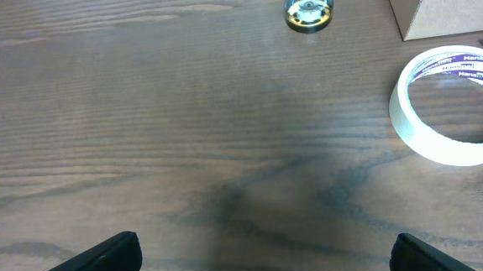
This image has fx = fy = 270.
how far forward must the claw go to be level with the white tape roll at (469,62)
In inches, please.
5.8 inches

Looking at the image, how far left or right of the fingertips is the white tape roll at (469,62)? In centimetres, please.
Right 15.9 centimetres

